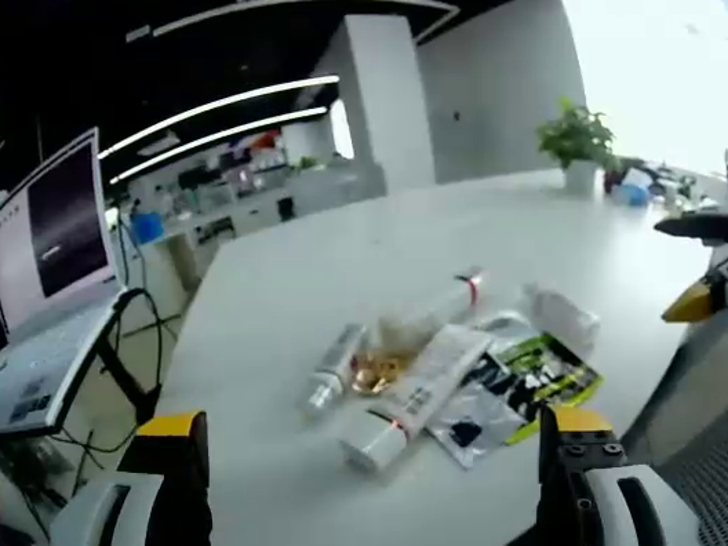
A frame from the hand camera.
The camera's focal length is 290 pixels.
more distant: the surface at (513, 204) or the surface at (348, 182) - the surface at (348, 182)
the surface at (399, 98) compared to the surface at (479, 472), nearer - the surface at (479, 472)
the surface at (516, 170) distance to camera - 2.49 metres
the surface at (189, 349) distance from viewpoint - 0.38 metres
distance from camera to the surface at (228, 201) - 3.15 metres
